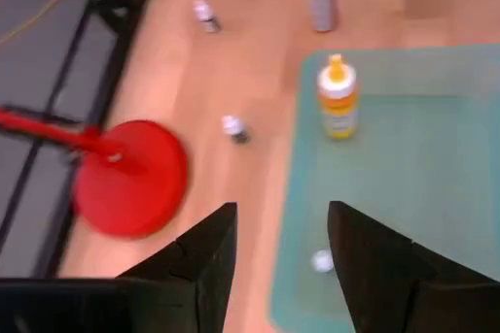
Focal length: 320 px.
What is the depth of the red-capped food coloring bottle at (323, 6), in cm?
37.1
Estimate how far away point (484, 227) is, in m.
0.279
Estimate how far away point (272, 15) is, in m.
0.429
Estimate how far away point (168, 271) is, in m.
0.059
